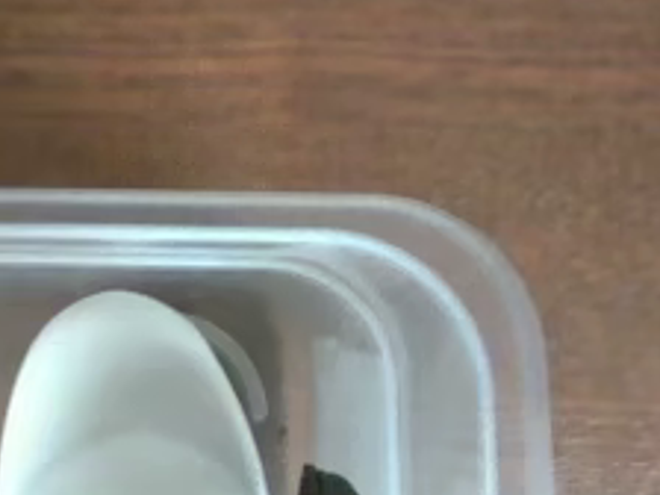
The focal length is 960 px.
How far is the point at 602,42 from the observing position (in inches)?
9.12

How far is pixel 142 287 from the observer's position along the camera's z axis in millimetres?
209

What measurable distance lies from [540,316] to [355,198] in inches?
1.86

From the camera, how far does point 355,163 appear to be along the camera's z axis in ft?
0.719

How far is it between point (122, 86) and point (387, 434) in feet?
0.313

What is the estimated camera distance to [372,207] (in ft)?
0.719

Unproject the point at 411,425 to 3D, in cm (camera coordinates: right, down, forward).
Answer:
(1.6, 3.8, 21.9)

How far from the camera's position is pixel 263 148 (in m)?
0.215

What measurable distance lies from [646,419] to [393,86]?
90mm

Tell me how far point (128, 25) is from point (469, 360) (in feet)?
0.345

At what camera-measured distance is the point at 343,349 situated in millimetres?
217

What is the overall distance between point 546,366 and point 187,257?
0.081 metres

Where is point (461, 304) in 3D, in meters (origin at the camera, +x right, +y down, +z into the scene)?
(0.027, 0.012, 0.222)

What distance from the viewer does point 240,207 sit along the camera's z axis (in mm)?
213

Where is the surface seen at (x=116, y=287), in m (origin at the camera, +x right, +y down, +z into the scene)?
(-0.047, 0.009, 0.208)

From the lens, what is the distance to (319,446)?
0.705 feet

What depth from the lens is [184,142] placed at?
0.694 ft

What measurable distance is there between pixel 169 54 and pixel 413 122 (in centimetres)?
5.6
